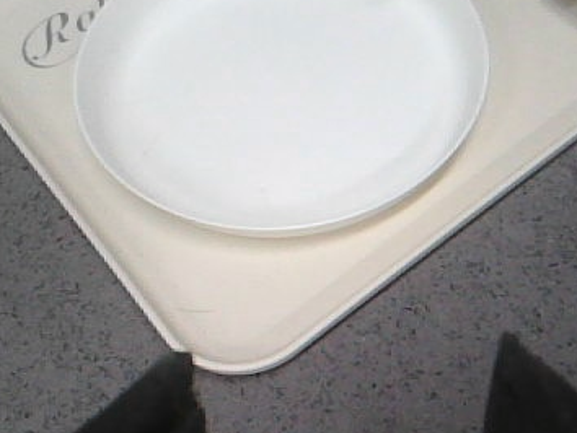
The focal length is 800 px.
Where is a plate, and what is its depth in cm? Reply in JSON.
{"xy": [277, 78], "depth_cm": 37.3}
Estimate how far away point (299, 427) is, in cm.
28.7
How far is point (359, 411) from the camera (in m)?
0.289
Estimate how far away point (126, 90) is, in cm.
37.1
